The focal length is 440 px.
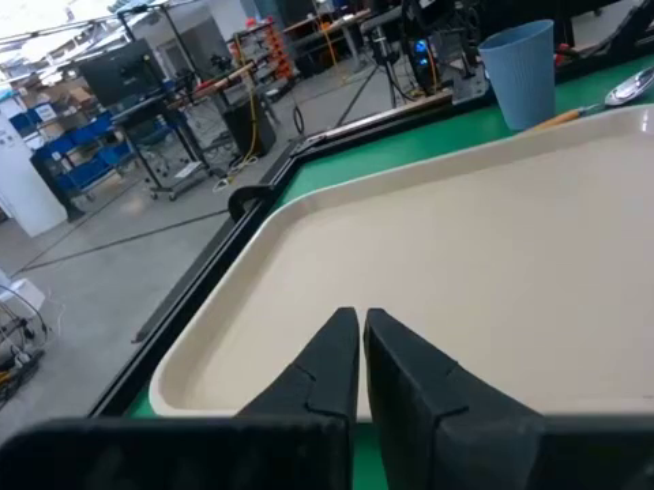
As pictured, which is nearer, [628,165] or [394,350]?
[394,350]

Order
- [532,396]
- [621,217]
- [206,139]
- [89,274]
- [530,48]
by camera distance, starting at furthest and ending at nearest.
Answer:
[206,139] > [89,274] > [530,48] > [621,217] > [532,396]

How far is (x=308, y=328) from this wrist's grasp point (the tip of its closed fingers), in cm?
23.0

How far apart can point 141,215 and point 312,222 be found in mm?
3307

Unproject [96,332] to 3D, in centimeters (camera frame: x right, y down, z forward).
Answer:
(-117.4, 44.7, 220.6)

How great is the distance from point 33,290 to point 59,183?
195.9 centimetres

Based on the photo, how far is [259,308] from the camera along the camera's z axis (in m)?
0.38

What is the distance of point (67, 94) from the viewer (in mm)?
4548

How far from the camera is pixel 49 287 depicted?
301.2 cm

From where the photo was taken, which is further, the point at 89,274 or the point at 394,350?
the point at 89,274

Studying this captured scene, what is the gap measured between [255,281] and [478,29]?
48.4 centimetres

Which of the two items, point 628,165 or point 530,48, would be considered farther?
point 530,48

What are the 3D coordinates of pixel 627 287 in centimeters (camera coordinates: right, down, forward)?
(16.6, 2.4, 24.5)

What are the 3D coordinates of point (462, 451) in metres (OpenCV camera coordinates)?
(0.015, 0.024, 0.050)

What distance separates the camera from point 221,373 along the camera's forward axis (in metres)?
0.34

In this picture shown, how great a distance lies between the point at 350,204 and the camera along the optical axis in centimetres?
47.0

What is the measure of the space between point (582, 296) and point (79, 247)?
12.591ft

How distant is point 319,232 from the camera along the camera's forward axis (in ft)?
1.45

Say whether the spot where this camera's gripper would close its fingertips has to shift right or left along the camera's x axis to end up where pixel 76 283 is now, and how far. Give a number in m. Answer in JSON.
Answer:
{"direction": "left", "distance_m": 1.648}

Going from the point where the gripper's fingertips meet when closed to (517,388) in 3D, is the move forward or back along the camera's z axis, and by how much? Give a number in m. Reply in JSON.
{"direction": "forward", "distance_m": 0.118}

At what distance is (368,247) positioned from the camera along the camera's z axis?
0.38m

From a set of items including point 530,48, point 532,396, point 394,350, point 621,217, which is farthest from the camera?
point 530,48

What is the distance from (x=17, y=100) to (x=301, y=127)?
334.1 cm

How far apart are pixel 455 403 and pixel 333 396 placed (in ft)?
0.06

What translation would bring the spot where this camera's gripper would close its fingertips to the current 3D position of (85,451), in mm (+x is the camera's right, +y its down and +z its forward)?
(-28, -3, -75)

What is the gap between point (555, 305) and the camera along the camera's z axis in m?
0.26

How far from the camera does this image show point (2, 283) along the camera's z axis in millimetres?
2850
